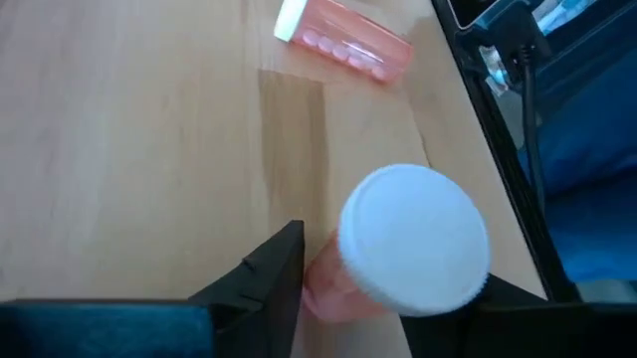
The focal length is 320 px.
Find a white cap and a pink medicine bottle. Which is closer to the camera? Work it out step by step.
White cap: at (412, 232), depth ≈ 5.5 cm
Pink medicine bottle: at (325, 28), depth ≈ 14.7 cm
Compare the depths: 5.5 < 14.7
Closer: white cap
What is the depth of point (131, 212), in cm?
10.3
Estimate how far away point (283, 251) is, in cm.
8.1
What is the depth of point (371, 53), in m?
0.15
